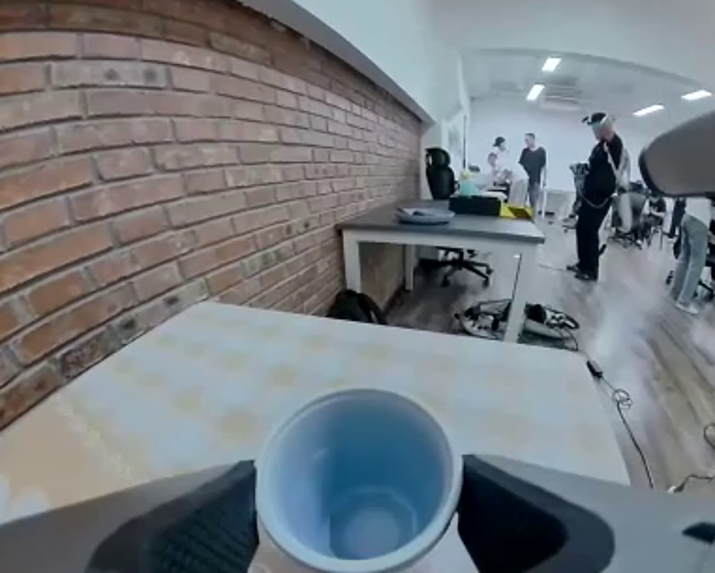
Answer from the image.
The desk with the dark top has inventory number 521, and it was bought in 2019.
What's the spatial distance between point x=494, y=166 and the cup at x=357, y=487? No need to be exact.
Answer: 538 centimeters
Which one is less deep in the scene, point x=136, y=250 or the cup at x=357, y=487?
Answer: The cup at x=357, y=487
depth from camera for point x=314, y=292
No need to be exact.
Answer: 110 centimeters
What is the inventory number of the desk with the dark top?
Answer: The desk's inventory number is 521.
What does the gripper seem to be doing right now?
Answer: It seems to be holding a cup between its two jaws over a table.
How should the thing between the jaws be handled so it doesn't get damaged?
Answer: Grip the cup gently and keep it upright, so its sides aren't squeezed out of shape.
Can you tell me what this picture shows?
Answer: A gripper holds a pale blue cup above a table with a checked pattern, beside a brick wall in a bright room where several people are standing in the background.
